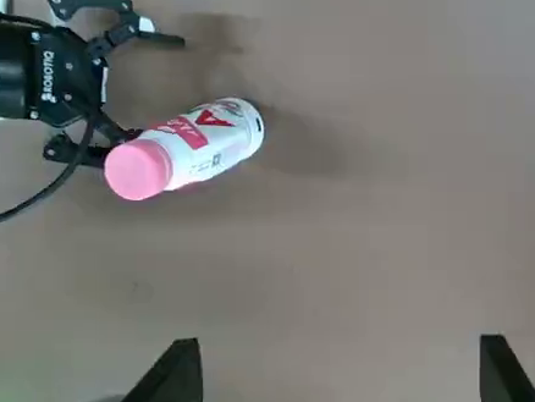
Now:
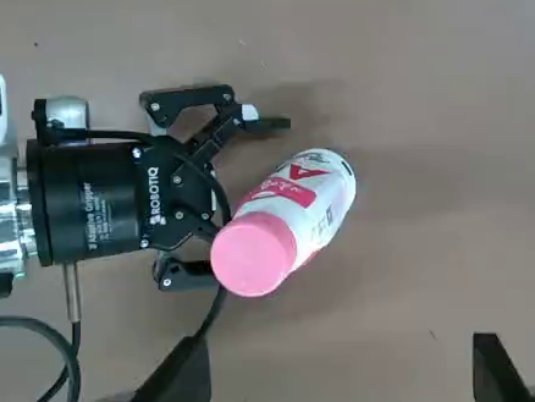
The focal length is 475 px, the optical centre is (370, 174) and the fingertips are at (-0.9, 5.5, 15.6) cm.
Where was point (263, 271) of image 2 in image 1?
[140, 185]
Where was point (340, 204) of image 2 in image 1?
[233, 151]
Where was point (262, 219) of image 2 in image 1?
[151, 147]
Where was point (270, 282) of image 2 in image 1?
[142, 194]
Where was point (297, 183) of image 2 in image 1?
[197, 128]
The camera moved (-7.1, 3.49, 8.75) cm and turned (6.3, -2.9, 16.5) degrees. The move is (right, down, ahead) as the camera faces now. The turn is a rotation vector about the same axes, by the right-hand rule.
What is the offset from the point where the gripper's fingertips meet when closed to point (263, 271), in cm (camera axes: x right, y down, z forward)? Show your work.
Same point in image 1: (140, 185)
Lens distortion: small
Corrected for the turn = (140, 185) rotated by (-6.3, 2.9, -16.5) degrees = (185, 297)
Shift in x = 185 − 263 = -78 px
Pixels from centre = 185 − 370 = -185 px
Depth = (focal length × move right − pixels from centre × move ahead) / shift = (475 × (-7.1) − (-185) × 8.75) / (-78) = (-3372.5 − (-1618.75)) / (-78) = -1753.75 / (-78) = 22.5 cm
Right of the camera = (x − centre x) × depth / focal length = (263 − 370) × 22.5 / 475 = -5.1 cm
Down from the camera = (y − centre y) × depth / focal length = (271 − 174) × 22.5 / 475 = 4.6 cm
From the fingertips = (right, down, depth) − fingertips = (-5.1, 4.6, 22.5) − (-0.9, 5.5, 15.6) = (-4.2, -0.9, 6.9) cm
Would closing now pinch that exact spot? no
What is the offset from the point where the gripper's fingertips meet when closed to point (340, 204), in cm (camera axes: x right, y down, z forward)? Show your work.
Same point in image 1: (233, 151)
Lens distortion: small
Corrected for the turn = (233, 151) rotated by (-6.3, 2.9, -16.5) degrees = (264, 239)
Shift in x = 264 − 340 = -76 px
Pixels from centre = 264 − 370 = -106 px
Depth = (focal length × move right − pixels from centre × move ahead) / shift = (475 × (-7.1) − (-106) × 8.75) / (-76) = (-3372.5 − (-927.5)) / (-76) = -2445 / (-76) = 32.2 cm
Right of the camera = (x − centre x) × depth / focal length = (340 − 370) × 32.2 / 475 = -2.0 cm
Down from the camera = (y − centre y) × depth / focal length = (204 − 174) × 32.2 / 475 = 2.0 cm
From the fingertips = (right, down, depth) − fingertips = (-2.0, 2.0, 32.2) − (-0.9, 5.5, 15.6) = (-1.1, -3.5, 16.6) cm
Would closing now pinch that exact spot? no
